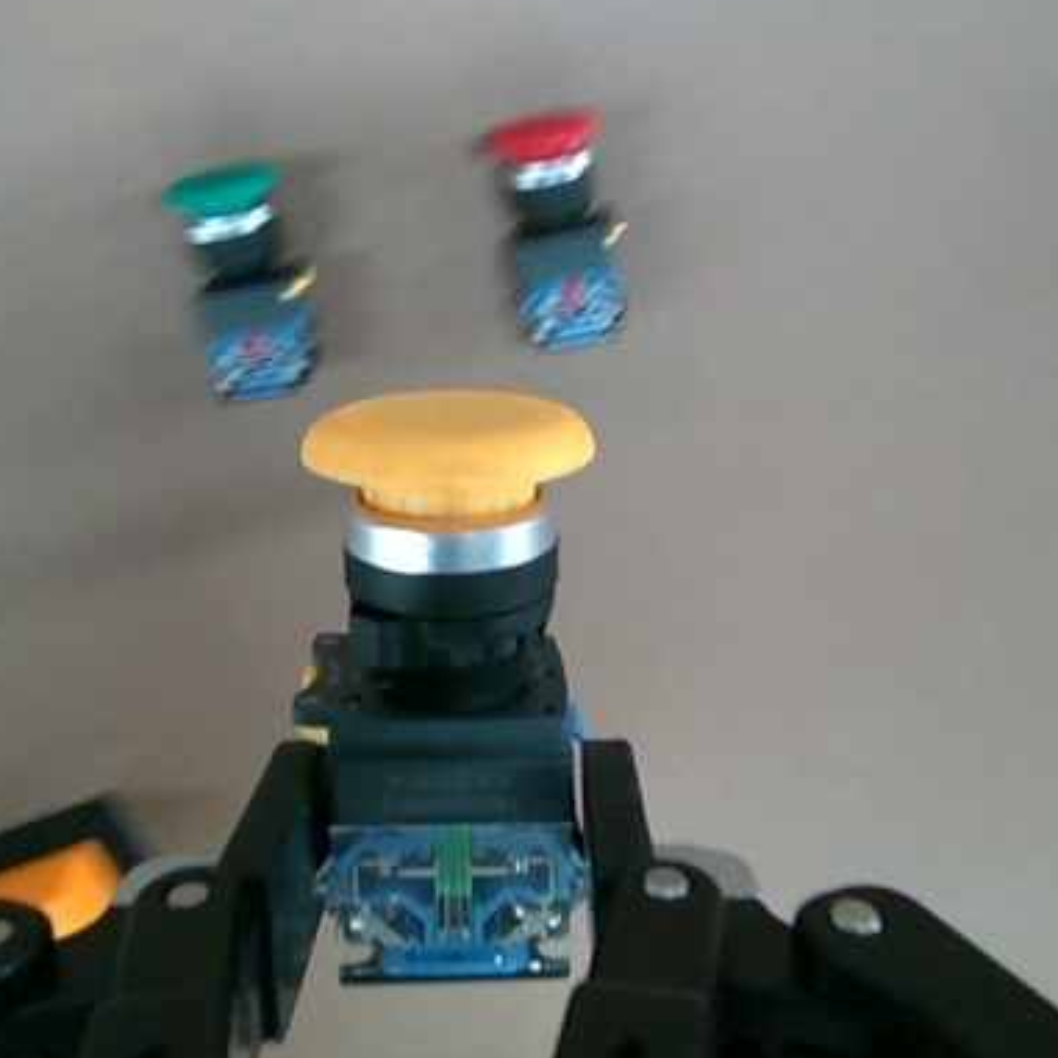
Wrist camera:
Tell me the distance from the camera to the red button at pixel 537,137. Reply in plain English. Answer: The distance from the camera to the red button at pixel 537,137 is 365 mm.
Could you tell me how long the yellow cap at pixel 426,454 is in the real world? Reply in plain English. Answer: In the real world, the longest dimension of the yellow cap at pixel 426,454 is about 40 mm.
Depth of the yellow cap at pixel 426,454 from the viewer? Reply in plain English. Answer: The depth of the yellow cap at pixel 426,454 is 142 mm.
